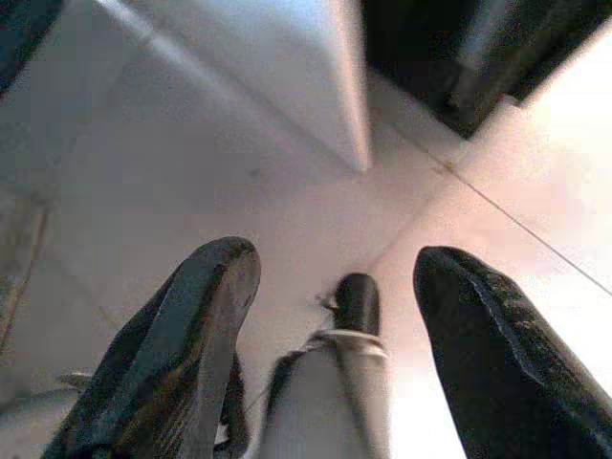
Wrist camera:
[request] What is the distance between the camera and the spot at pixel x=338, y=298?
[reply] Roughly 0.600 m from the viewpoint.
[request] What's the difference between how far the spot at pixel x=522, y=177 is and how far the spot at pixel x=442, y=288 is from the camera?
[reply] By about 0.467 m.
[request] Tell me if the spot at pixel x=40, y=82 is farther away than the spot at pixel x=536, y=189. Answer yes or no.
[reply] yes
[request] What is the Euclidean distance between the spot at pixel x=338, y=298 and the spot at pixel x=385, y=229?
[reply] ~0.129 m
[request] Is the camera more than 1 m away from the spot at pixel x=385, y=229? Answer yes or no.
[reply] no
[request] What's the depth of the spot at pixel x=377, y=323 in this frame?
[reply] About 0.576 m from the camera.
